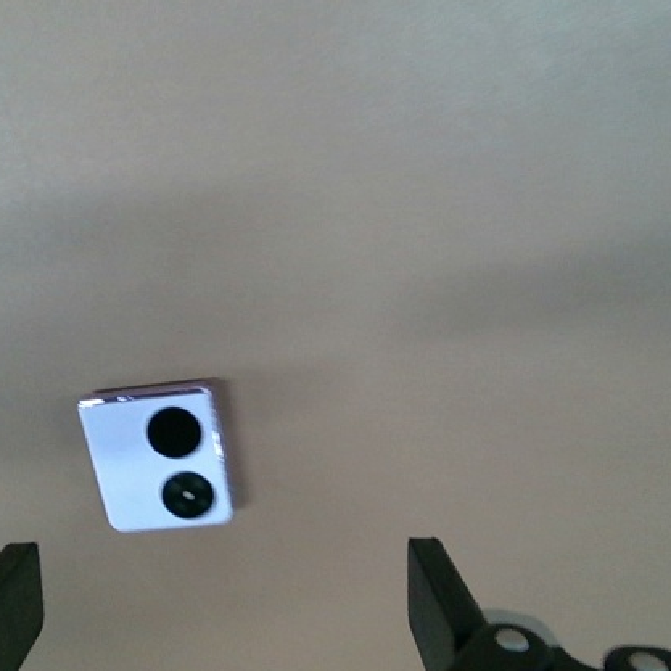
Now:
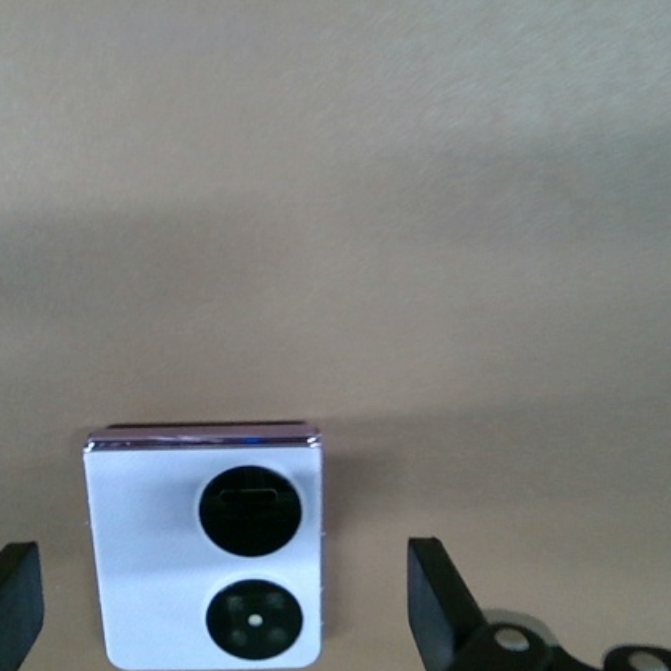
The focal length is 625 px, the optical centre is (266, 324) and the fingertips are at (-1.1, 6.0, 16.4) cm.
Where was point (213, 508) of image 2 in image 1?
[155, 433]
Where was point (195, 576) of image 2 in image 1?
[151, 473]
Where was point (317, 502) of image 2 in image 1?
[210, 424]
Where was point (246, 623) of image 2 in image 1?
[183, 497]
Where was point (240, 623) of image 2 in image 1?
[180, 498]
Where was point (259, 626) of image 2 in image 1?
[192, 499]
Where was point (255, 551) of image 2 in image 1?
[180, 454]
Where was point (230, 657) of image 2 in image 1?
[178, 518]
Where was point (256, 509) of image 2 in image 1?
[177, 430]
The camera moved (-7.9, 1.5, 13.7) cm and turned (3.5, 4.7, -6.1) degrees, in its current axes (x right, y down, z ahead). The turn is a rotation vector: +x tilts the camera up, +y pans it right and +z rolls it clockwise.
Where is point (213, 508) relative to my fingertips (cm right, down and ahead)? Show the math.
Same point in image 1: (155, 433)
Lens distortion: small
Corrected for the turn = (155, 433) rotated by (-3.5, -4.7, 6.1) degrees = (86, 460)
Shift in x = 86 - 213 = -127 px
Pixels from centre = 86 - 266 = -180 px
Depth = (focal length × move right - pixels from centre × move ahead) / shift = (625 × (-7.9) - (-180) × 13.7) / (-127) = (-4937.5 - (-2466)) / (-127) = -2471.5 / (-127) = 19.5 cm
Right of the camera = (x - centre x) × depth / focal length = (213 - 266) × 19.5 / 625 = -1.7 cm
Down from the camera = (y - centre y) × depth / focal length = (508 - 324) × 19.5 / 625 = 5.7 cm
Offset = (right, down, depth) - fingertips = (-1.7, 5.7, 19.5) - (-1.1, 6.0, 16.4) = (-0.6, -0.3, 3.1) cm
If I closed now, would that point be between the fingertips? no
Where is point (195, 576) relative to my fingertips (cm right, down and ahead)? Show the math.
Same point in image 1: (151, 473)
Lens distortion: small
Corrected for the turn = (151, 473) rotated by (-3.5, -4.7, 6.1) degrees = (77, 501)
Shift in x = 77 - 195 = -118 px
Pixels from centre = 77 - 266 = -189 px
Depth = (focal length × move right - pixels from centre × move ahead) / shift = (625 × (-7.9) - (-189) × 13.7) / (-118) = (-4937.5 - (-2589.3)) / (-118) = -2348.2 / (-118) = 19.9 cm
Right of the camera = (x - centre x) × depth / focal length = (195 - 266) × 19.9 / 625 = -2.3 cm
Down from the camera = (y - centre y) × depth / focal length = (576 - 324) × 19.9 / 625 = 8.0 cm
Offset = (right, down, depth) - fingertips = (-2.3, 8.0, 19.9) - (-1.1, 6.0, 16.4) = (-1.2, 2.0, 3.5) cm
If I closed now, would that point be between the fingertips? no
